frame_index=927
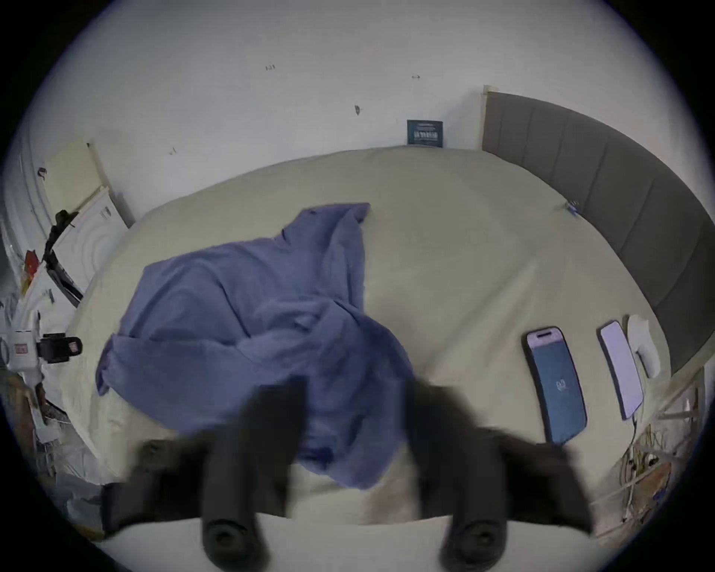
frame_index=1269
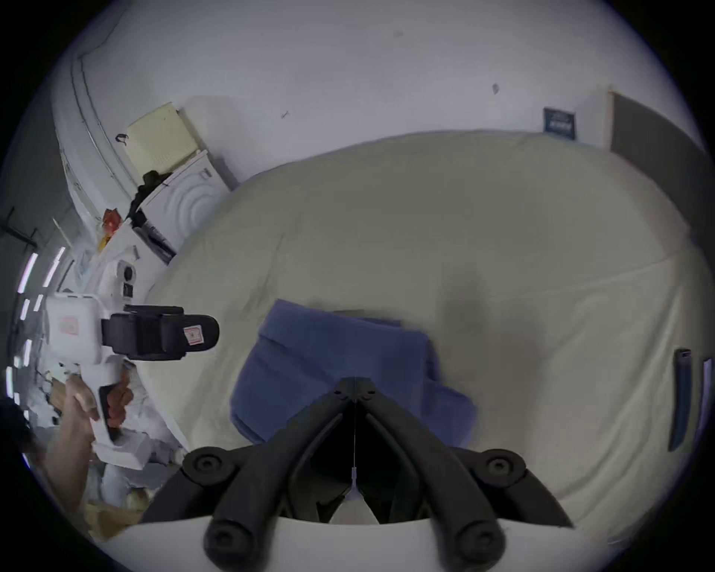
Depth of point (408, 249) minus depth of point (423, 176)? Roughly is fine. -12 centimetres
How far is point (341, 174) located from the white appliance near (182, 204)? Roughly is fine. 100 centimetres
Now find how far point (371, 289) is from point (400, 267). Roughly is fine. 5 centimetres
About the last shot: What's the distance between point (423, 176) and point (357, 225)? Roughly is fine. 21 centimetres
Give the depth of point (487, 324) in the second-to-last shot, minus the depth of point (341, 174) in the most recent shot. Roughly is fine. -35 centimetres
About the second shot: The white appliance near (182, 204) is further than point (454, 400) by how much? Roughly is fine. 71 centimetres
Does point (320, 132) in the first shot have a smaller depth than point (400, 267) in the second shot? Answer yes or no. no
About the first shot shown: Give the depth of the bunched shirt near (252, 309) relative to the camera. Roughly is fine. 26 centimetres
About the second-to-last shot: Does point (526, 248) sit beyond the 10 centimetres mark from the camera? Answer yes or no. yes
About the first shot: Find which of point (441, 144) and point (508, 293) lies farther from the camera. point (441, 144)
